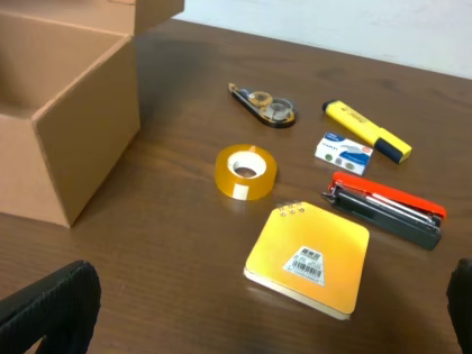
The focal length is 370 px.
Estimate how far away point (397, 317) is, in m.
0.256
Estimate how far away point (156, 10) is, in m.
0.351
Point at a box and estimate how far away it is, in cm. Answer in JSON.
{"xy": [341, 151], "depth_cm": 36.8}
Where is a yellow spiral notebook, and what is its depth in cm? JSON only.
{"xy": [306, 262], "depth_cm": 26.5}
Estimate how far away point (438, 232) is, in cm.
29.9
